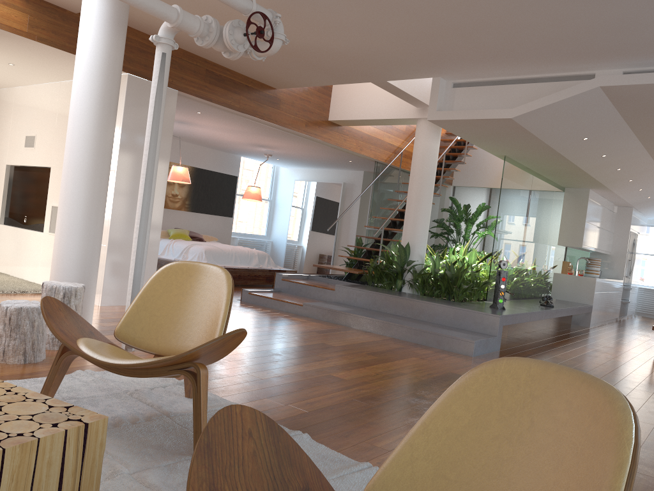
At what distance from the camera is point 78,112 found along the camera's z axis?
13.5ft

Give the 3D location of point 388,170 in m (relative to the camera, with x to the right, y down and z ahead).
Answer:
(1.05, -1.28, 9.69)

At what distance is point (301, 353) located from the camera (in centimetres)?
453

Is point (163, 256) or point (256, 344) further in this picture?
point (163, 256)

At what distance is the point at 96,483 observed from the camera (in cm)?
120

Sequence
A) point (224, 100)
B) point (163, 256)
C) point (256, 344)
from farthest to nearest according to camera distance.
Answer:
point (163, 256) → point (224, 100) → point (256, 344)

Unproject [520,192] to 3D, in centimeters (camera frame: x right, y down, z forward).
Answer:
(270, -74, 790)

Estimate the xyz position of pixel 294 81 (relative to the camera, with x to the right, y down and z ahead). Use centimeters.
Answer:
(-38, -193, 666)

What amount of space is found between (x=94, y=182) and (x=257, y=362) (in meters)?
1.77

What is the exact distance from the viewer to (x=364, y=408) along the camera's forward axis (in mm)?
3265

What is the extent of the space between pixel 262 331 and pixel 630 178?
6.44 meters

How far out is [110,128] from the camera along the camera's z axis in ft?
13.9

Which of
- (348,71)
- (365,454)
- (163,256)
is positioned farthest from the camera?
(163,256)

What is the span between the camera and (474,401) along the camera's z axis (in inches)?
52.4

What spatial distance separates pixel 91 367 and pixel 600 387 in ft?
9.89

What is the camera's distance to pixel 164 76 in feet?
12.7

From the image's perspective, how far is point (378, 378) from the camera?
403 cm

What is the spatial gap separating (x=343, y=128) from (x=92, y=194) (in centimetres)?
481

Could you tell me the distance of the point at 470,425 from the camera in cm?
131

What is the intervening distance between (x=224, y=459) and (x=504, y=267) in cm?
573

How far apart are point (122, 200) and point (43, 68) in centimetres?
159

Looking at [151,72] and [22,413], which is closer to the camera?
[22,413]

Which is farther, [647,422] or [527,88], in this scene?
[527,88]
